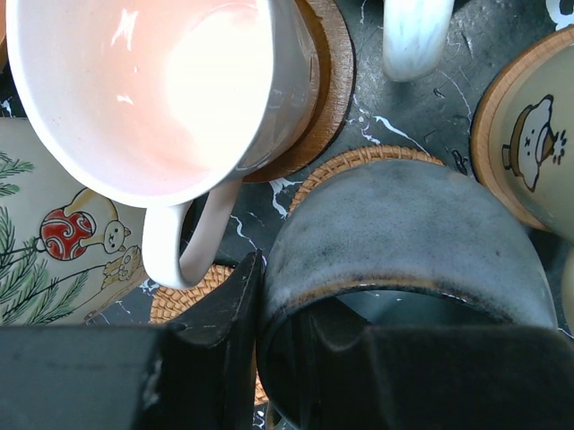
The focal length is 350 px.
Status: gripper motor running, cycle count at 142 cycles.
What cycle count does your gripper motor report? My gripper motor reports a count of 142 cycles.
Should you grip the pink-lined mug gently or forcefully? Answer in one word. Gently
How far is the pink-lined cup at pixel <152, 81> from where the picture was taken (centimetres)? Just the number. 14.5
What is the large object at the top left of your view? It is a mug with a pale pink inside.
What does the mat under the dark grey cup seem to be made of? It seems to be made of woven wicker or rattan.
